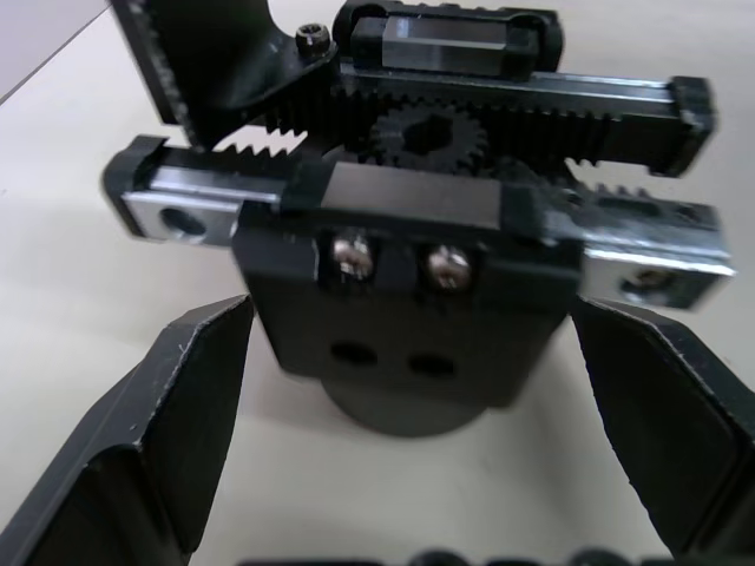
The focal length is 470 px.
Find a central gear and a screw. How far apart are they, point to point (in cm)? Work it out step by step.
Central gear: pixel (437, 138), depth ~ 7.7 cm
Screw: pixel (450, 268), depth ~ 5.7 cm
Offset across the image ~ 2.2 cm
Depth offset = 7.7 - 5.7 = 2.0 cm
Distance = sqrt(offset across the image**2 + depth offset**2) = sqrt(2.2**2 + 2.0**2) = 3.0 cm
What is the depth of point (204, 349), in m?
0.072
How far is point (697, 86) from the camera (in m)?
0.077
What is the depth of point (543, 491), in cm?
8.9
